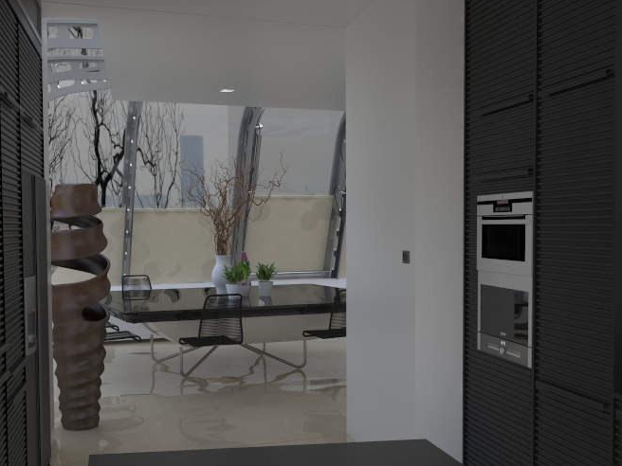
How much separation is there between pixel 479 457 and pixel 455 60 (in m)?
2.13

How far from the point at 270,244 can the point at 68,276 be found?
2836 mm

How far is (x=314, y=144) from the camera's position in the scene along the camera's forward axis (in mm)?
11733

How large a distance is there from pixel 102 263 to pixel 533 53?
365 cm

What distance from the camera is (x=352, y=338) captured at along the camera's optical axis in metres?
5.93

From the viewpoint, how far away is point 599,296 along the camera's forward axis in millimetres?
3413

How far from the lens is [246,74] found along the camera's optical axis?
7795 millimetres

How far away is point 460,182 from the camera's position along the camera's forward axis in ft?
15.3

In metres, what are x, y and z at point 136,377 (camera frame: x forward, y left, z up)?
(8.23, 1.74, -1.44)

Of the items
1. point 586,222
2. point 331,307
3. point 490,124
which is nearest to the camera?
point 586,222

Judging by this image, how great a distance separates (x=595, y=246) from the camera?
3.44 m

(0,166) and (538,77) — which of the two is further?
(538,77)

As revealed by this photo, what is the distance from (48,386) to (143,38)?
2.68 metres

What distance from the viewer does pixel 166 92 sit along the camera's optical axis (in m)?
8.73

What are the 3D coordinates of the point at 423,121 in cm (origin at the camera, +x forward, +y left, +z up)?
(462, -60, 60)

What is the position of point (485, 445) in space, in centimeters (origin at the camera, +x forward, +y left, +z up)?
(441, -90, -111)

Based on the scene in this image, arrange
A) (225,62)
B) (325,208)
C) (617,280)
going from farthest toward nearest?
1. (325,208)
2. (225,62)
3. (617,280)

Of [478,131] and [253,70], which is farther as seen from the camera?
[253,70]

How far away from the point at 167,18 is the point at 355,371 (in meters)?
2.73

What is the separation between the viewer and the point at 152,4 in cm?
527

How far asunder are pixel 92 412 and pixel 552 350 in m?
3.64

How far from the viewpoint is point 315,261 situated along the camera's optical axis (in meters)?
12.2

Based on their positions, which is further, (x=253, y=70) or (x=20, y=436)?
(x=253, y=70)
